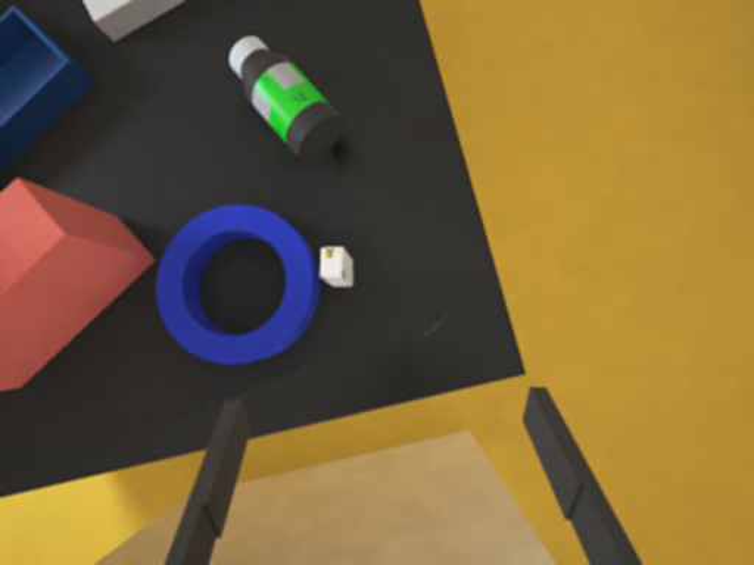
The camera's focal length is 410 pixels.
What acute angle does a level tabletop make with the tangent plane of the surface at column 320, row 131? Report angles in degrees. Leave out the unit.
89

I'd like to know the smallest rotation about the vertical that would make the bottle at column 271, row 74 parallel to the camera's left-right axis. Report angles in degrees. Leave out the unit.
50

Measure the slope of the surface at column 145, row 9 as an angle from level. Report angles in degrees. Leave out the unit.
90

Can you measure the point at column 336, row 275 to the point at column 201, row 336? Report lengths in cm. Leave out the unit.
11.1

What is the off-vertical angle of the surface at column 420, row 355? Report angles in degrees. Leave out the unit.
90

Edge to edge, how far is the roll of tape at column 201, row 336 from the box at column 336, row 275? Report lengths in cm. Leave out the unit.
1.1

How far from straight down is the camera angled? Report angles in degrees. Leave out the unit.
8

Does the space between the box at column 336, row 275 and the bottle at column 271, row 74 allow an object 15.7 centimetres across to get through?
no

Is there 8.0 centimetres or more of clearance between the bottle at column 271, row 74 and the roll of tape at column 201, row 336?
no

